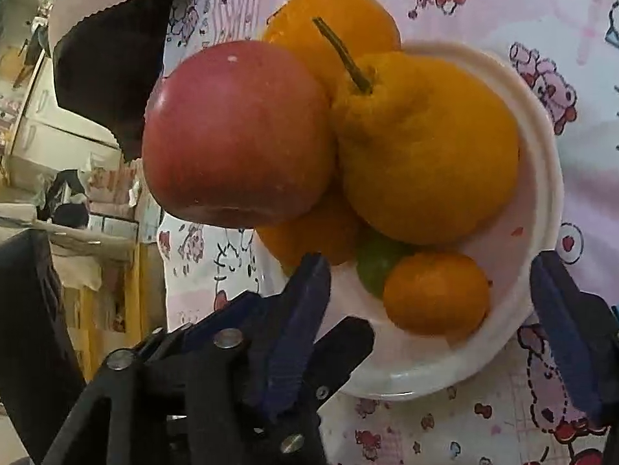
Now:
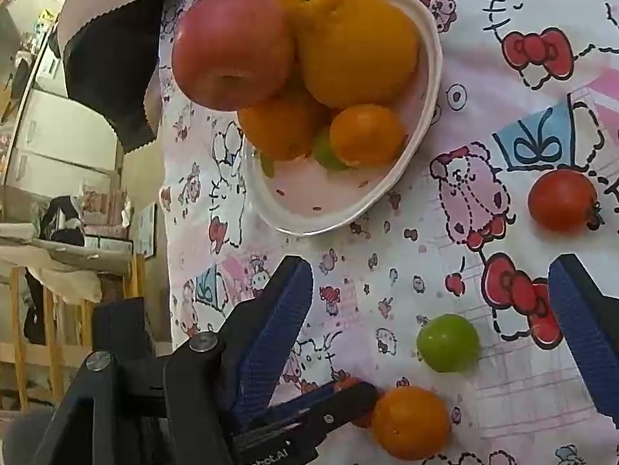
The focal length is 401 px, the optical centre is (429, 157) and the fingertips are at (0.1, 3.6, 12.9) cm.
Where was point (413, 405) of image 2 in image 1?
out of view
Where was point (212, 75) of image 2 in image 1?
[201, 207]
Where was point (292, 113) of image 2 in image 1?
[329, 220]
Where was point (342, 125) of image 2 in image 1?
[401, 282]
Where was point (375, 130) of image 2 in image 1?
[448, 296]
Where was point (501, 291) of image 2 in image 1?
out of view
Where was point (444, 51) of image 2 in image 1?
[554, 167]
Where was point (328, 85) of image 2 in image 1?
[386, 218]
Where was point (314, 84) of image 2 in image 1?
[363, 207]
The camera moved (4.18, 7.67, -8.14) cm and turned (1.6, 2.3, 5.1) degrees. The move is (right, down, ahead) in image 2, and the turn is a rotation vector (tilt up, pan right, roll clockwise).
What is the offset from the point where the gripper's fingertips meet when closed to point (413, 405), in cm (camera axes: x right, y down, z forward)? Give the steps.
Same point in image 1: out of view, so can't triangulate
Depth ≈ 18.5 cm
Right of the camera ≈ -0.8 cm
Down from the camera ≈ 13.3 cm
From the fingertips = (right, down, depth) - fingertips = (-0.8, 13.3, 18.5) - (0.1, 3.6, 12.9) = (-0.9, 9.7, 5.6) cm
If I closed now, would that point be between the fingertips? no
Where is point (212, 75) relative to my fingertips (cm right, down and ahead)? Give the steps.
Same point in image 1: (201, 207)
Lens distortion: too large to triangulate
Depth ≈ 20.7 cm
Right of the camera ≈ -12.7 cm
Down from the camera ≈ -4.8 cm
From the fingertips = (right, down, depth) - fingertips = (-12.7, -4.8, 20.7) - (0.1, 3.6, 12.9) = (-12.8, -8.4, 7.8) cm
If I closed now, would that point be between the fingertips? no
